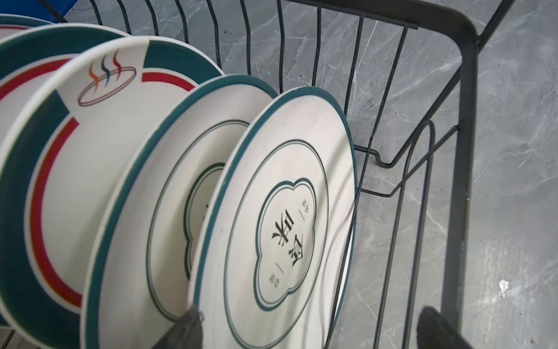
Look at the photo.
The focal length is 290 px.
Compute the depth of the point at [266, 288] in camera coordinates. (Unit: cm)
~16.2 cm

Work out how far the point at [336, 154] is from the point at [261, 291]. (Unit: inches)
~4.0 in

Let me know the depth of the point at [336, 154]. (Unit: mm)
~207 mm

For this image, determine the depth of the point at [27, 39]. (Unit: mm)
~157 mm

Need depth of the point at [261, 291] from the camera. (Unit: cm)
~15.8 cm

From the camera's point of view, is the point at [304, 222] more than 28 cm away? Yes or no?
no

